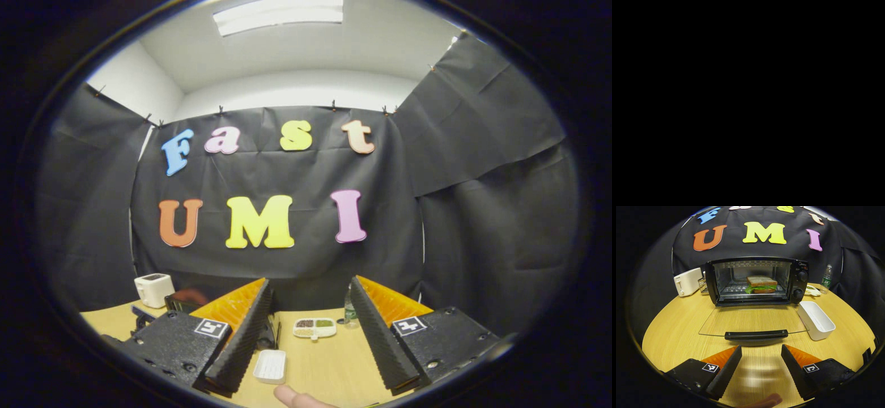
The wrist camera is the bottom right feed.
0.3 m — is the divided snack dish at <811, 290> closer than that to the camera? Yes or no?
no
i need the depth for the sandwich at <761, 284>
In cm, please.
29.5 cm
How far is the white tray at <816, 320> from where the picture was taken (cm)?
22.7 cm
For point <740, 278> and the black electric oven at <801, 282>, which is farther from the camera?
point <740, 278>
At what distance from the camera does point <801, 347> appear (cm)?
16.6 cm
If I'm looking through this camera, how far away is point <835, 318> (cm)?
22.7 cm
